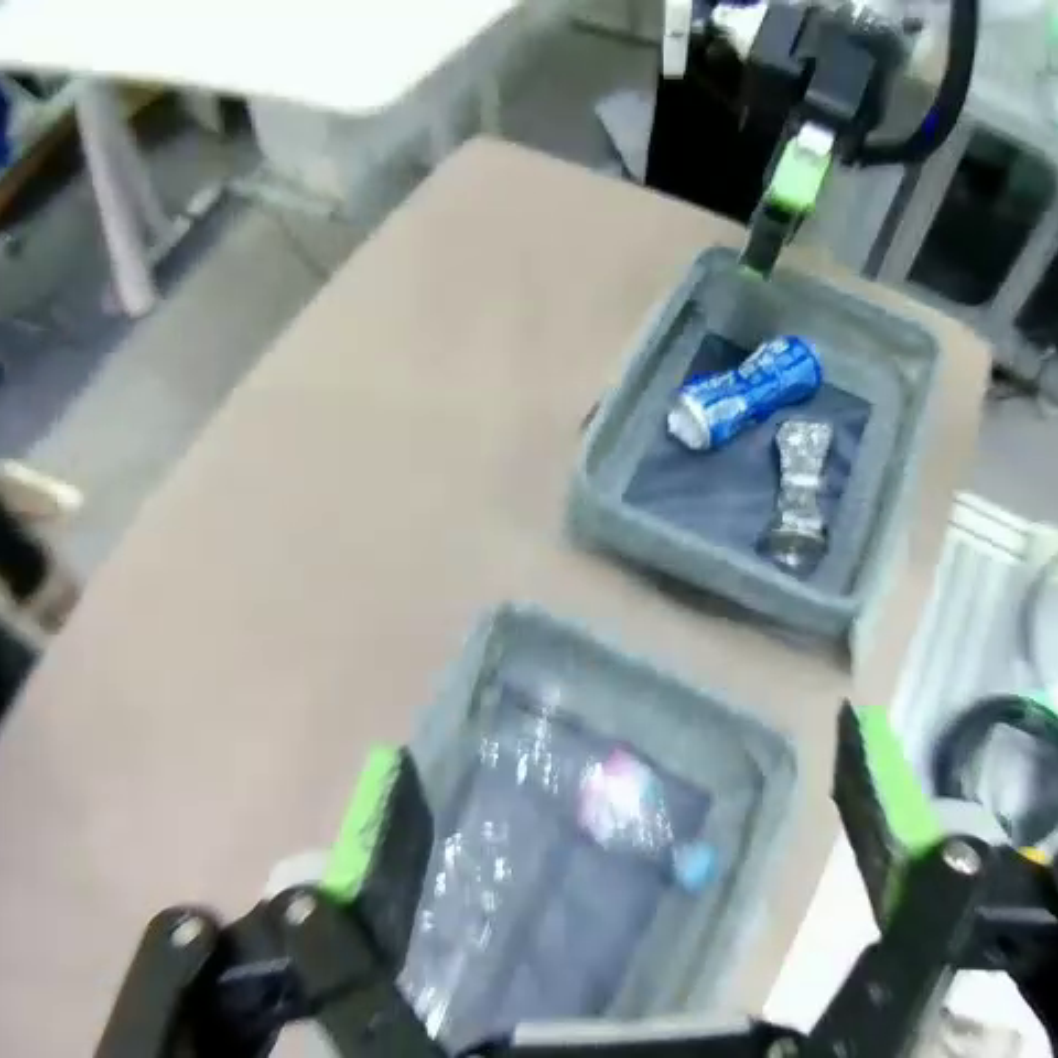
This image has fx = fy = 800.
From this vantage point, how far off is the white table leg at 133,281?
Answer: 171.7 centimeters.
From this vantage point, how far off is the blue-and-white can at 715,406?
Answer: 60.5 centimeters.
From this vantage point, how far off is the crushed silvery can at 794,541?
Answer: 59.1 centimeters.
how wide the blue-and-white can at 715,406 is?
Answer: 4.7 centimeters.
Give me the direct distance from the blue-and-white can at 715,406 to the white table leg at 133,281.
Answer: 176.0 centimeters.
